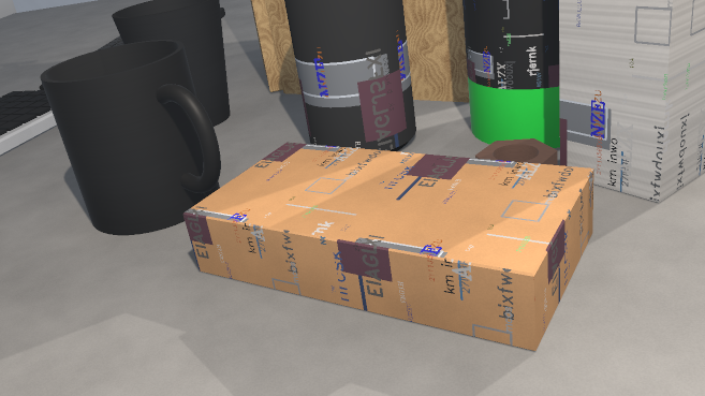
Question: Pixel (x=156, y=6) farther than the mug seen at (x=134, y=134) by?
A) 201 mm B) 97 mm
Answer: A

Question: Pixel (x=215, y=252) farther than the box seen at (x=404, y=235) by?
A) 52 mm B) 87 mm
Answer: A

Question: The jar seen at (x=348, y=34) farther than pixel (x=42, y=334) by?
A) 311 mm B) 135 mm C) 89 mm D) 205 mm
Answer: C

Question: Work out how far pixel (x=325, y=155) is from the camera's viewpoint.
A) 373 mm B) 611 mm
Answer: A

Question: Could you estimate how far pixel (x=317, y=356) is from the camera?
A) 274 mm B) 160 mm
Answer: A

Question: Could you check if pixel (x=103, y=366) is closer to the camera than 100 mm?
A) Yes B) No
Answer: B

